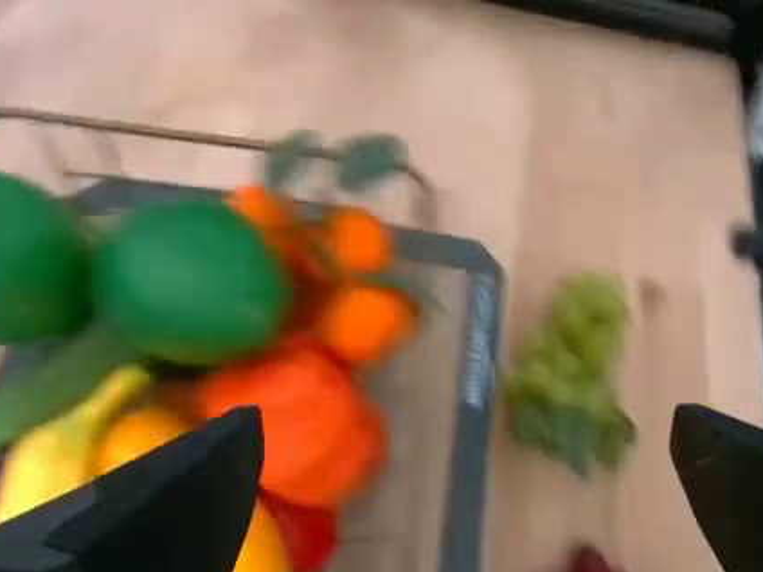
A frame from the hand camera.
To approach the yellow banana from its side facing away from the gripper, should you come in from the right or left, in the camera's view?
Answer: left
Suppose the yellow banana gets nudged to the right in the picture; would it end up more centred?
Answer: yes
